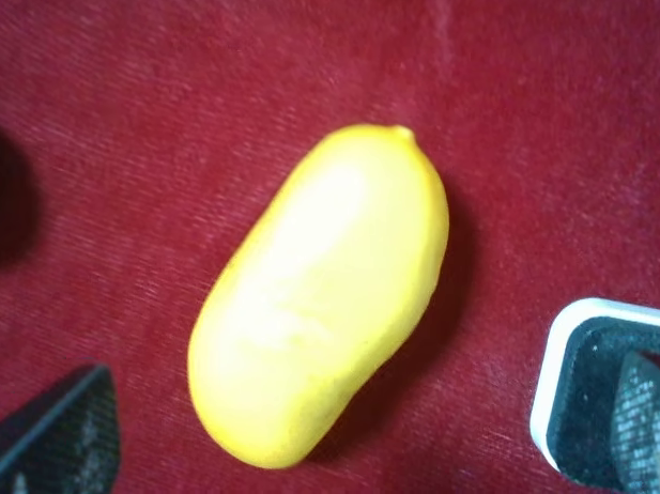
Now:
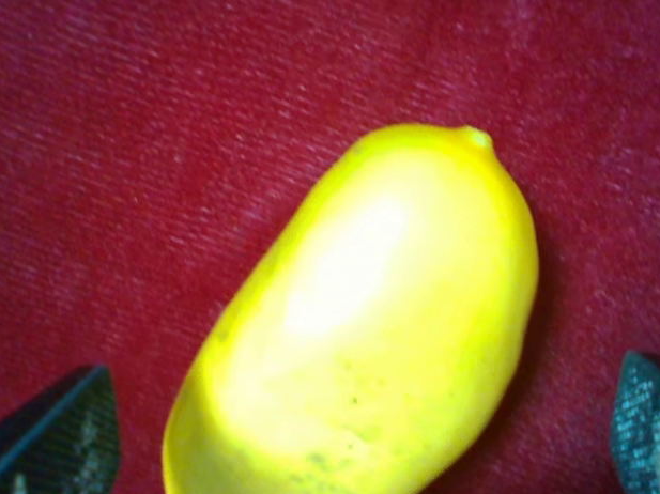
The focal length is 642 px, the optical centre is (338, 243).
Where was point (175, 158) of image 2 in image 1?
[200, 160]
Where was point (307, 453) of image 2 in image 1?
[290, 337]
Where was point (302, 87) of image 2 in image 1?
[292, 108]
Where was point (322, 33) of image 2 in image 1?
[306, 71]
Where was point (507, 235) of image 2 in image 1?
[425, 194]
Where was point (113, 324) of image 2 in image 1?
[152, 284]
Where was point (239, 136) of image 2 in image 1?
[246, 143]
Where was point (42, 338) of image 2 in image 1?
[98, 296]
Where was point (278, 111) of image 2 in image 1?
[275, 126]
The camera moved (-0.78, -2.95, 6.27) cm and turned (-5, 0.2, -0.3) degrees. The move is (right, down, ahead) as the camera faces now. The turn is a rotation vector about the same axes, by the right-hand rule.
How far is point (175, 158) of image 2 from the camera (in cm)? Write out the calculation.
In image 1: (200, 160)
Lens distortion: small
Without the rotation = (200, 160) rotated by (5, -0.2, 0.3) degrees = (196, 101)
Disparity in y = 101 - 158 = -57 px
Pixels from centre = 101 - 243 = -142 px
Depth = (focal length · move down - pixels from centre · move ahead) / disparity = (642 · (-2.95) - (-142) · 6.27) / (-57) = (-1893.9 - (-890.34)) / (-57) = -1003.56 / (-57) = 17.6 cm
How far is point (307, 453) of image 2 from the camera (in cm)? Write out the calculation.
In image 1: (290, 337)
Lens distortion: small
Without the rotation = (290, 337) rotated by (5, -0.2, 0.3) degrees = (288, 280)
Disparity in y = 280 - 453 = -173 px
Pixels from centre = 280 - 243 = 37 px
Depth = (focal length · move down - pixels from centre · move ahead) / disparity = (642 · (-2.95) - 37 · 6.27) / (-173) = (-1893.9 - 231.99) / (-173) = -2125.89 / (-173) = 12.3 cm
